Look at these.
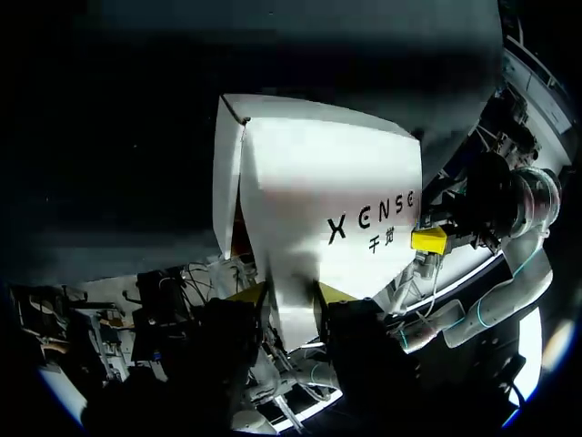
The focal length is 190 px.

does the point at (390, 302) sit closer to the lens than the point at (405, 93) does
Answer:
No
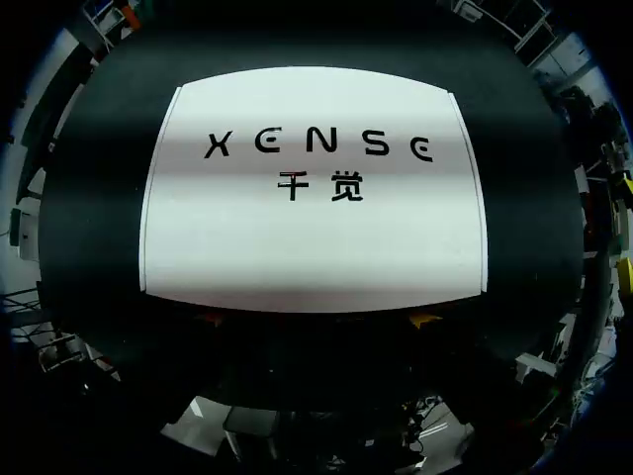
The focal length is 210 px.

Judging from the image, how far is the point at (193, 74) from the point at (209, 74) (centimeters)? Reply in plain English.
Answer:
The distance of the point at (193, 74) from the point at (209, 74) is about 2.4 cm.
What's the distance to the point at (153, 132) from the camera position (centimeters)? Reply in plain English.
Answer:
Measured from the camera, the point at (153, 132) is 13.1 cm away.
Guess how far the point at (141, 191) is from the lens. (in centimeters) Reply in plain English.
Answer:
The point at (141, 191) sits 12.6 cm from the camera.
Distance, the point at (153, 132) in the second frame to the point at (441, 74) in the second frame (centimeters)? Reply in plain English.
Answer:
The actual distance between the point at (153, 132) in the second frame and the point at (441, 74) in the second frame is close to 29.5 cm.
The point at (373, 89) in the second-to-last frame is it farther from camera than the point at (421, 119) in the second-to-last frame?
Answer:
No
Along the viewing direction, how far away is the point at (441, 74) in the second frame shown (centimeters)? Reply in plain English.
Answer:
The point at (441, 74) in the second frame shown sits 14.7 cm from the camera.
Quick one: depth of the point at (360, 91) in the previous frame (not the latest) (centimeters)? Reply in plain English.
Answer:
From the look of it, the point at (360, 91) in the previous frame (not the latest) is 13.8 cm from the camera.
